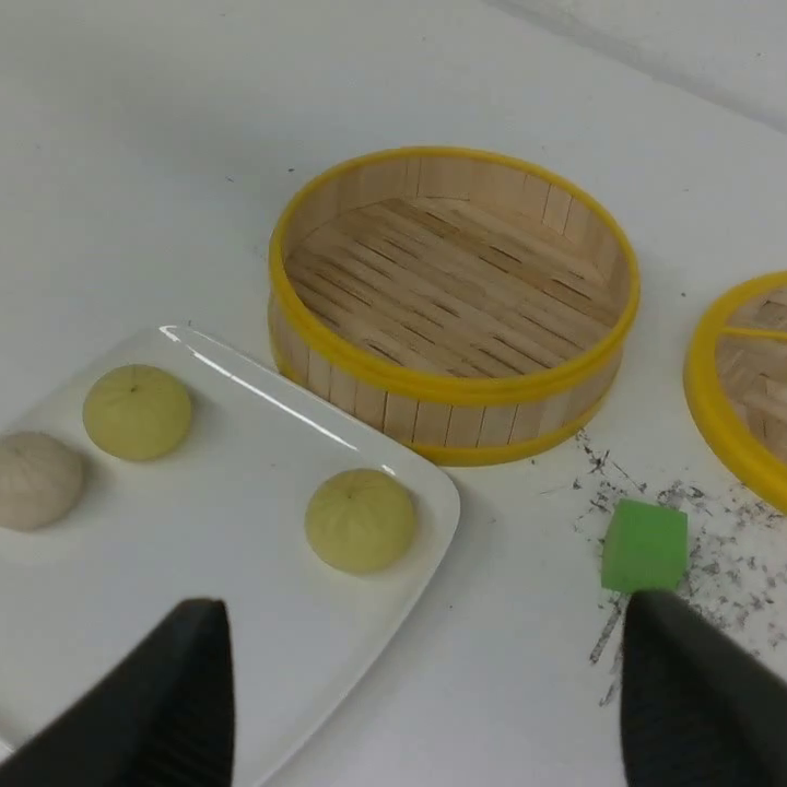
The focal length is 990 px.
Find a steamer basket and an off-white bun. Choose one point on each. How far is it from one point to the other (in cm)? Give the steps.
Steamer basket: at (455, 263), depth ≈ 64.2 cm
Off-white bun: at (27, 473), depth ≈ 49.2 cm
Gap in the image plane ≈ 25.6 cm
Depth gap = 64.2 - 49.2 = 15.0 cm
Total distance = sqrt(gap in the image plane^2 + depth gap^2) = sqrt(25.6^2 + 15.0^2) = 29.7 cm
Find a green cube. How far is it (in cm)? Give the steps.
Position in the image: (644, 544)
Edge pixels: (604, 542), (686, 554)
Span in pixels = sqrt((686 - 604)^2 + (554 - 542)^2) = 83 px
Real span ≈ 4.0 cm
Distance = focal length * real span / span in pixels = 990 * 4.0 / 83 = 47.7 cm
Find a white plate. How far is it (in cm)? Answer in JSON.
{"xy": [18, 610], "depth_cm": 48.2}
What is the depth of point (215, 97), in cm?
80.0
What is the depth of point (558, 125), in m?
0.806
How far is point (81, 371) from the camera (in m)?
0.583
